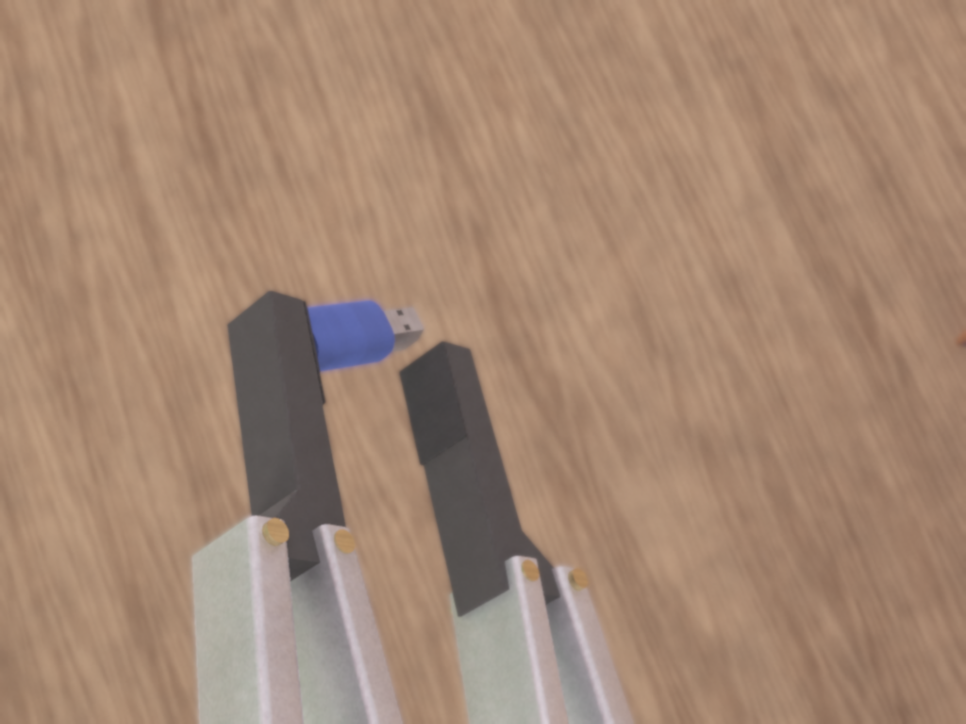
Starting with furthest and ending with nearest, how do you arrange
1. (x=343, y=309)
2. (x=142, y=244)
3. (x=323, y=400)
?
1. (x=142, y=244)
2. (x=343, y=309)
3. (x=323, y=400)

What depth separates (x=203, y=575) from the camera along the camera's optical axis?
10.48 inches

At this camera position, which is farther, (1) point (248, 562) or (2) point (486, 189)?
(2) point (486, 189)

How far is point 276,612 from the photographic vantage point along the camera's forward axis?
255 mm

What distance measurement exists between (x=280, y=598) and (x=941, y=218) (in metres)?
1.573

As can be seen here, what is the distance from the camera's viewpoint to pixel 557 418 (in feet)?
5.401

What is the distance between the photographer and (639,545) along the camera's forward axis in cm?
160.3

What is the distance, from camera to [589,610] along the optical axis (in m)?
0.316

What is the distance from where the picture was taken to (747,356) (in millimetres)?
1669

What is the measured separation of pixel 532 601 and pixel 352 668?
5.1cm

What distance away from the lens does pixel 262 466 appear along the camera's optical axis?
0.934 ft

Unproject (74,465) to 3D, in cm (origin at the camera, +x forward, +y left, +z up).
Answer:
(162.8, 42.6, -10.8)

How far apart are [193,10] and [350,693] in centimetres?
163.7

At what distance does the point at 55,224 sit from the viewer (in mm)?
1715

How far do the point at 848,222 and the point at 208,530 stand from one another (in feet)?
2.514

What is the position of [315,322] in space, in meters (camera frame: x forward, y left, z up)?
(0.305, 0.033, 0.008)

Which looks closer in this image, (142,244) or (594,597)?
(594,597)

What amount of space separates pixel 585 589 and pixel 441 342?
59mm

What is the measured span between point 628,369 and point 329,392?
319 mm

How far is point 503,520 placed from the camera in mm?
313

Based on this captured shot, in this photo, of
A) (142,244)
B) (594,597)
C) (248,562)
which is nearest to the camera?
(248,562)

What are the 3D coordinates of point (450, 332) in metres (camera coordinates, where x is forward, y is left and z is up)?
(1.676, 0.035, 0.032)
